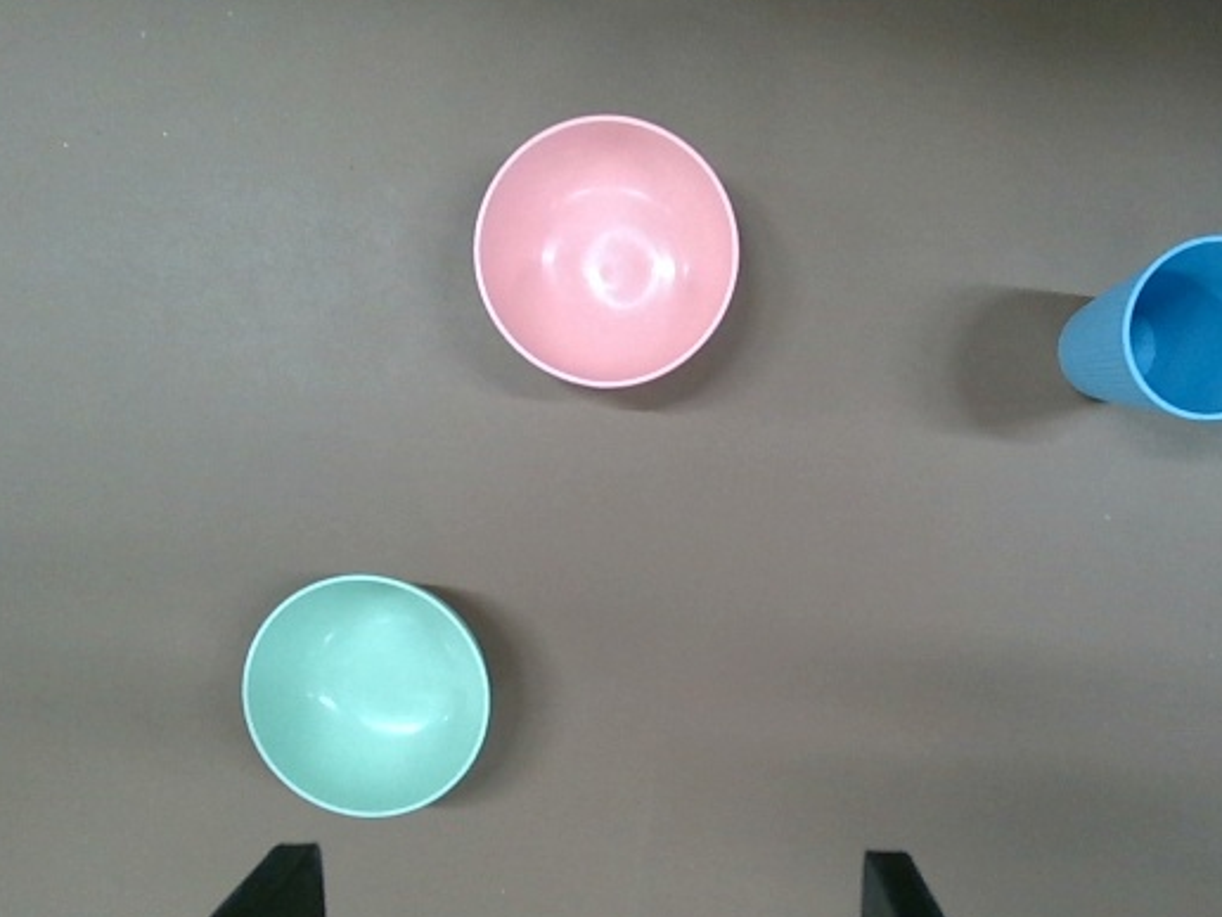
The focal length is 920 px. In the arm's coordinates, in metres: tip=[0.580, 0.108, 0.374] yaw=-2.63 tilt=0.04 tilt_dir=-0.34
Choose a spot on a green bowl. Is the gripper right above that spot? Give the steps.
Green bowl: at (363, 693)
Spot straight below the gripper: (655, 584)
Offset right in the image ≈ -0.176 m
Offset up in the image ≈ -0.064 m
Image right, in the arm's axes = (cos(yaw), sin(yaw)) = (cos(-2.63), sin(-2.63)) = (-0.872, -0.490)
Image up, in the arm's axes = (-sin(yaw), cos(yaw)) = (0.490, -0.872)
Move = offset right × image right + offset up × image up = -0.176 × (-0.872, -0.490) + (-0.064) × (0.490, -0.872) = (0.122, 0.142) m
Target = tip + move = (0.580, 0.108) + (0.122, 0.142) = (0.702, 0.250) m
Length of the move = √(0.122² + 0.142²) = 0.187 m
Lined up (within 0.02 m)? 0.187 ≥ 0.02, so no
